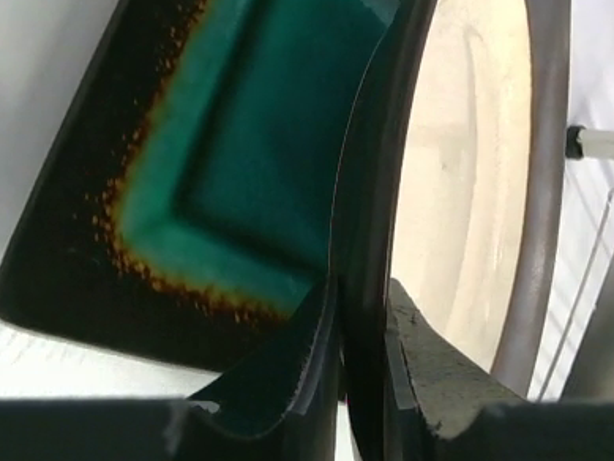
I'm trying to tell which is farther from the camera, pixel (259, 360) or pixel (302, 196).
That would be pixel (302, 196).
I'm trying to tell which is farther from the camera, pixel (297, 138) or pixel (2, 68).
That would be pixel (297, 138).
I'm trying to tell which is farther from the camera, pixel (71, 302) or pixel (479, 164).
That would be pixel (479, 164).
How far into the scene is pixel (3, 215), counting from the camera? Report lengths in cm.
The depth is 17.7 centimeters.
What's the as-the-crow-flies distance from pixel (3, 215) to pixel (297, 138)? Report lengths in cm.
Around 9.9 centimeters, point to point.
